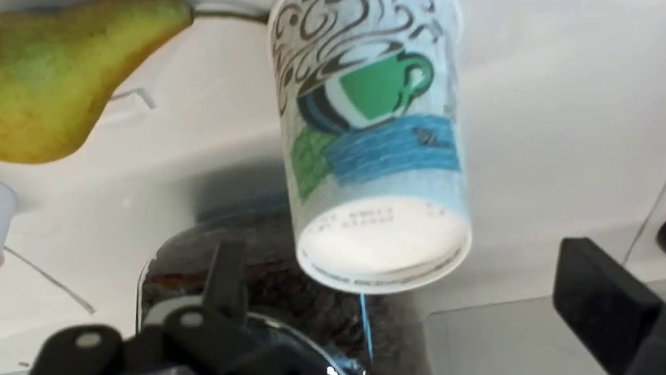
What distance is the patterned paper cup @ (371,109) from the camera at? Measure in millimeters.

214 mm

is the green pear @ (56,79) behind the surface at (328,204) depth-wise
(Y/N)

Y

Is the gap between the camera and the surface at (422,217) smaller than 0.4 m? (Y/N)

Y

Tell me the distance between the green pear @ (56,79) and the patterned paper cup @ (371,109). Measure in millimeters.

141 mm

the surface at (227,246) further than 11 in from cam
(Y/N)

N

